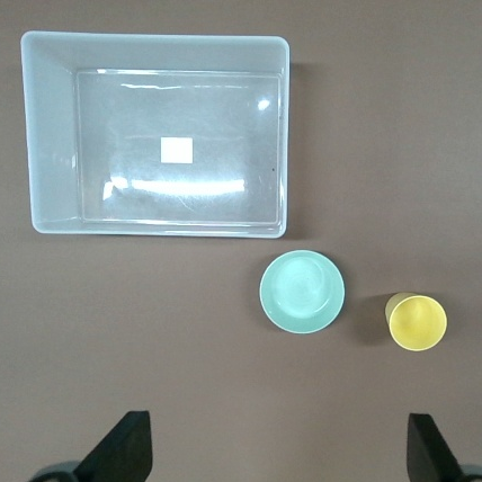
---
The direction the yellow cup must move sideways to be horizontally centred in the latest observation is left.
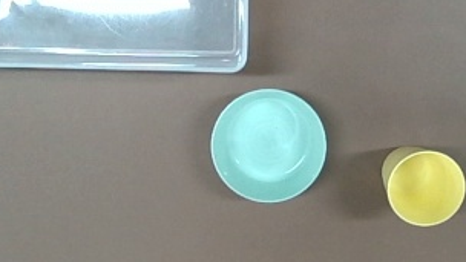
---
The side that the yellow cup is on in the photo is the right.
